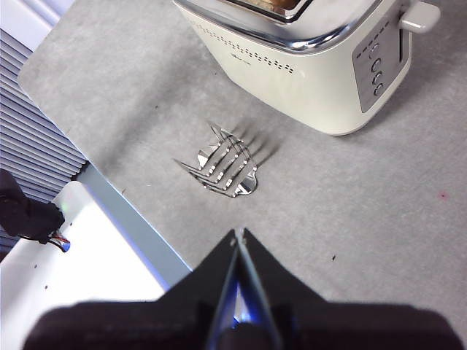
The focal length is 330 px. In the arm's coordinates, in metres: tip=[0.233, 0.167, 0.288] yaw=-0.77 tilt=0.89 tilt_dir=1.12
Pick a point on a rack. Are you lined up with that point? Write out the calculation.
Rack: at (226, 164)
Going straight down, the gripper lands at: (330, 308)
Offset right in the picture ≈ -0.126 m
Offset up in the picture ≈ 0.197 m
Picture right, in the arm's axes = (cos(yaw), sin(yaw)) = (cos(-0.77), sin(-0.77)) = (0.718, -0.696)
Picture up, in the arm's axes = (-sin(yaw), cos(yaw)) = (0.696, 0.718)
Move = offset right · picture right + offset up · picture up = -0.126 · (0.718, -0.696) + 0.197 · (0.696, 0.718) = (0.047, 0.229) m
New position = tip + move = (0.233, 0.167) + (0.047, 0.229) = (0.280, 0.396) m
Length of the move = √(0.047² + 0.229²) = 0.234 m
Lined up (within 0.02 m)? 0.234 ≥ 0.02, so no
